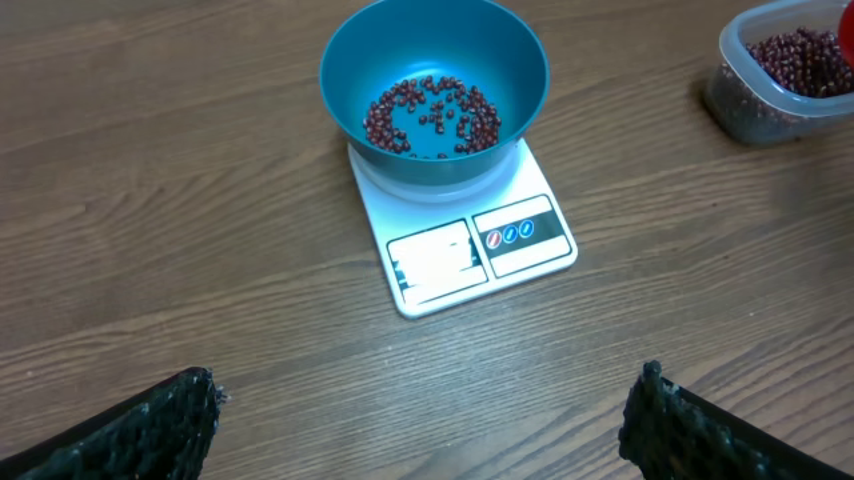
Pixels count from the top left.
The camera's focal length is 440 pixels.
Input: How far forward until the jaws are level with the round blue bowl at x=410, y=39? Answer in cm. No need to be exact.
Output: 34
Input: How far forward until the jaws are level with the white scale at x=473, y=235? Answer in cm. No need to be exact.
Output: 24
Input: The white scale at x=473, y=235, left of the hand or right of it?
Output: right
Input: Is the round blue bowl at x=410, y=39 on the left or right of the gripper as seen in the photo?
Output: left
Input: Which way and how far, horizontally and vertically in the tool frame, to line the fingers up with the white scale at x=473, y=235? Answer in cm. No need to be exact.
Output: right by 4, down by 8
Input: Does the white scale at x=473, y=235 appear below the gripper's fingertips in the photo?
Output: no
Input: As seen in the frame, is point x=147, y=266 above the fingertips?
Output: yes
